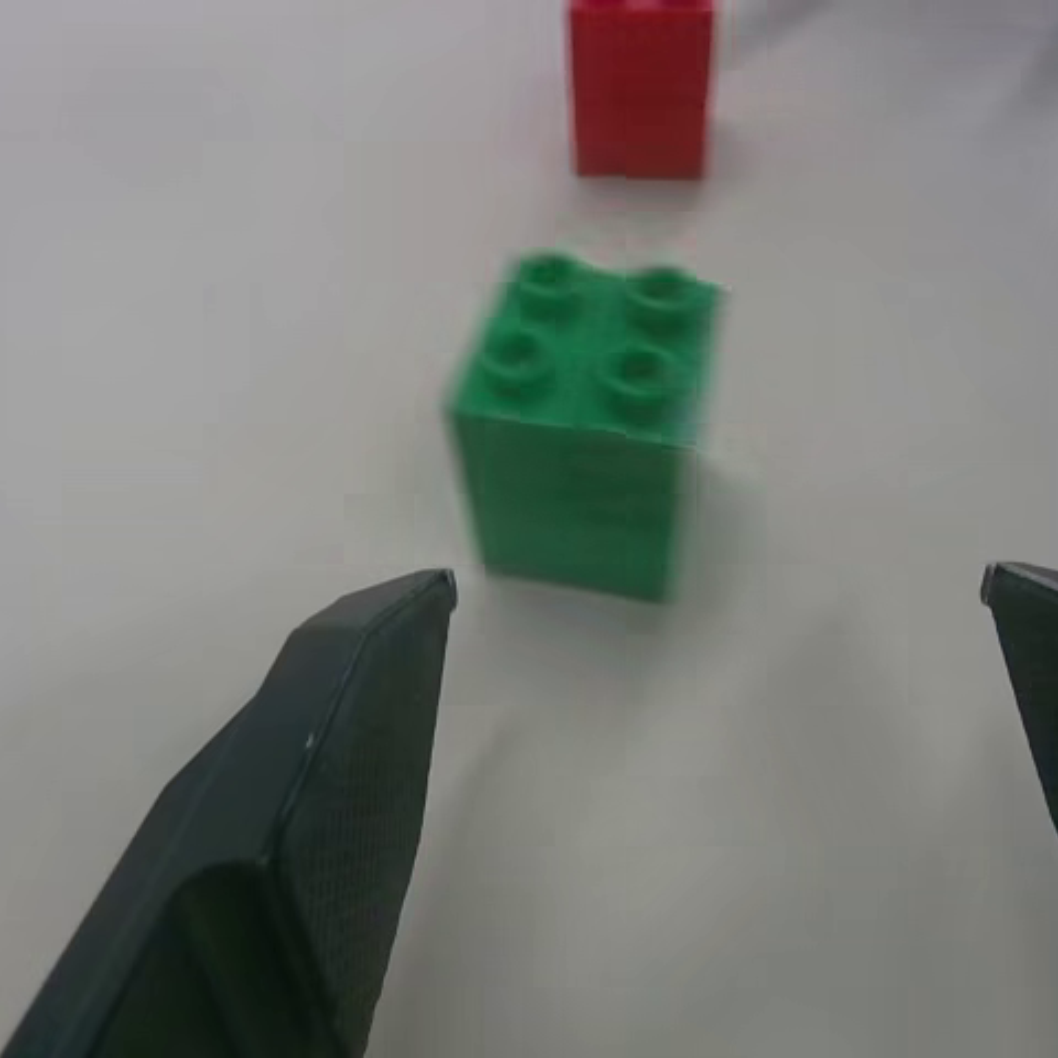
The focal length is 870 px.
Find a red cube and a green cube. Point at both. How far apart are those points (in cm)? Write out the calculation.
Red cube: at (642, 84), depth ~ 18.2 cm
Green cube: at (587, 417), depth ~ 10.5 cm
Difference in the image plane ~ 8.1 cm
Depth difference = 18.2 - 10.5 = 7.7 cm
Distance = sqrt(difference in the image plane**2 + depth difference**2) = sqrt(8.1**2 + 7.7**2) = 11.2 cm
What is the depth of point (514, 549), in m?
0.125
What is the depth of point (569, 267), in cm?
12.1
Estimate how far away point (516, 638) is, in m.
0.123
